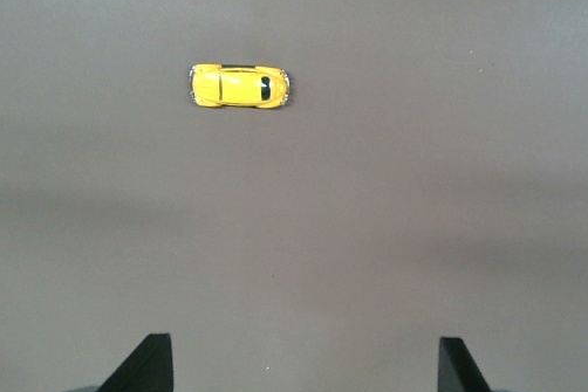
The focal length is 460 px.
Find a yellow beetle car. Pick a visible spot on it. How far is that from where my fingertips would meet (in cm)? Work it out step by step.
Where the fingertips would meet: at (309, 346), depth ≈ 16.4 cm
Yellow beetle car: at (217, 86), depth ≈ 49.7 cm
Ahead = object depth − fingertip depth = 49.7 − 16.4 = 33.3 cm
Right of the fingertips ≈ -12.3 cm
Down from the fingertips ≈ -16.5 cm
Distance = √(ahead² + right² + down²) = √(33.3² + (-12.3)² + (-16.5)²) = 39.1 cm
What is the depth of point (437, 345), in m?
0.610
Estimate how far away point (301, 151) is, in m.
0.546
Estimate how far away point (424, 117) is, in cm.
53.2
